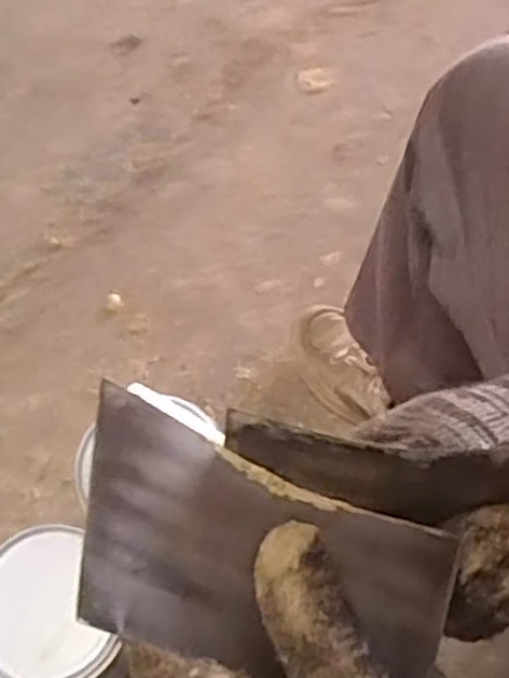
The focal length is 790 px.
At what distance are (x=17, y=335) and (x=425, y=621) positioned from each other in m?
0.79

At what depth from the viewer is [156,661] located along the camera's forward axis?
0.22 meters

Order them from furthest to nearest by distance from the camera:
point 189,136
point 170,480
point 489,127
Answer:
point 189,136
point 489,127
point 170,480

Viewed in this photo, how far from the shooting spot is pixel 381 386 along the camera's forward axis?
80.5 centimetres

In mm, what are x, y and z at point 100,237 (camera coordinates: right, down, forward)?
(-207, -137, 1052)

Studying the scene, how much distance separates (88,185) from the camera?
108.5cm

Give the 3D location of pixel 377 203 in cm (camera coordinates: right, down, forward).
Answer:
(16.5, -18.2, 106.9)

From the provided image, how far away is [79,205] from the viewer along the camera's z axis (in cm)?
107.1

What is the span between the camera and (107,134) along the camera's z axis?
1.14 metres

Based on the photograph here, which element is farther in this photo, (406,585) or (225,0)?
(225,0)

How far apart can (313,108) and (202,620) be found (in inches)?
40.12

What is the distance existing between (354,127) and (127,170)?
0.33 m

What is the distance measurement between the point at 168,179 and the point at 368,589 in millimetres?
901

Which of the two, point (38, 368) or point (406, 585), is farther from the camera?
point (38, 368)

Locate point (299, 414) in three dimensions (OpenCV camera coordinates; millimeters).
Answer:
(52, 88, 917)

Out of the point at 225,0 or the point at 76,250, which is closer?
the point at 76,250

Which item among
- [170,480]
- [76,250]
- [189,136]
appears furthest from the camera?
[189,136]

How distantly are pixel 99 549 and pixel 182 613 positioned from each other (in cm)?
3.1

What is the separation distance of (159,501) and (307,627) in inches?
2.25

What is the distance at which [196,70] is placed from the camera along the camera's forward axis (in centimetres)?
118.3

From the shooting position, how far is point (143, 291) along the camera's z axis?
1.00 meters

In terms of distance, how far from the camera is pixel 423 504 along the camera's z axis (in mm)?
273

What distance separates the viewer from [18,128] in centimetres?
115.6
